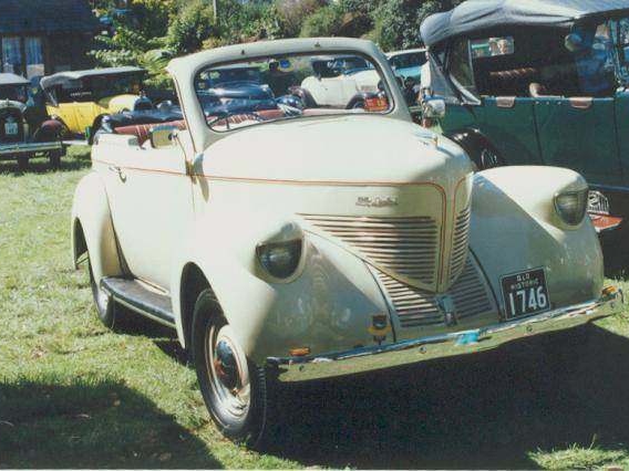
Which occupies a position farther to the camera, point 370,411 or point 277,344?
point 370,411

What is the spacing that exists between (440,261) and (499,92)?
4.61m

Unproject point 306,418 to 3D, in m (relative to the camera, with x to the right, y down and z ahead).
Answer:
(-0.04, 0.89, 4.45)

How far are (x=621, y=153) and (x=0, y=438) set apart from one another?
4678mm

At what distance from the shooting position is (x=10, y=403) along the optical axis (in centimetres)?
471

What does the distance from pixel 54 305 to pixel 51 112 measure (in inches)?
568

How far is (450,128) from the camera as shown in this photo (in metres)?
8.48

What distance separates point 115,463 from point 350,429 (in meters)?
1.09

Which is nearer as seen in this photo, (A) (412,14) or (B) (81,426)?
(B) (81,426)

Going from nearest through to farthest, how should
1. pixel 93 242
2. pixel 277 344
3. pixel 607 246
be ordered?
pixel 277 344 < pixel 93 242 < pixel 607 246

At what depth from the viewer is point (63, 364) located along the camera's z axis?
213 inches

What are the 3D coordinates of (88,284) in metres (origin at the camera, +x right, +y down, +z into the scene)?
(-1.83, 0.40, 7.39)

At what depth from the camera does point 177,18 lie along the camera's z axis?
29527 mm

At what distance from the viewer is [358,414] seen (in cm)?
449

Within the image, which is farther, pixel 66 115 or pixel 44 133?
pixel 66 115

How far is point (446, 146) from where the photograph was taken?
431cm

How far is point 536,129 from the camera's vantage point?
293 inches

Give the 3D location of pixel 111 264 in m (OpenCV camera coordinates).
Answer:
(-1.32, 0.19, 5.96)

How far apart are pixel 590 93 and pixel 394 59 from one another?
48.8ft

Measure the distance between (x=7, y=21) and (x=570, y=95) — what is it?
2993 centimetres

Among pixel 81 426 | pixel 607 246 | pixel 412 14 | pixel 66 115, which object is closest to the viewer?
pixel 81 426

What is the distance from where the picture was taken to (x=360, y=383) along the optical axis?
4827 millimetres

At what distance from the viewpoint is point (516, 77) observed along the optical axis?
8.37 meters
